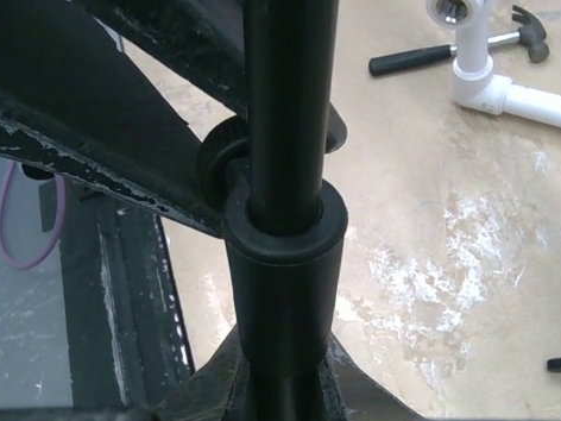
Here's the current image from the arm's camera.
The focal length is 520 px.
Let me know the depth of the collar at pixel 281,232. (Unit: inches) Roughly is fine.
Approximately 3 in.

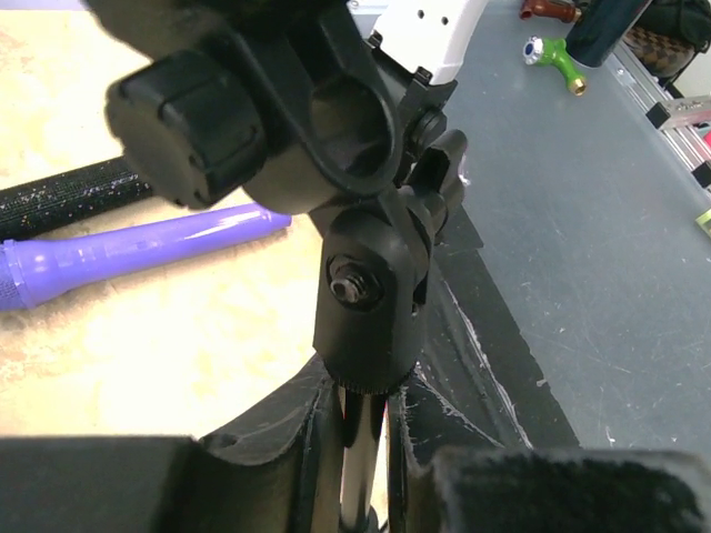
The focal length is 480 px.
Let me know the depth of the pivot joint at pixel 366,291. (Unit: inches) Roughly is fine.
Approximately 3 in.

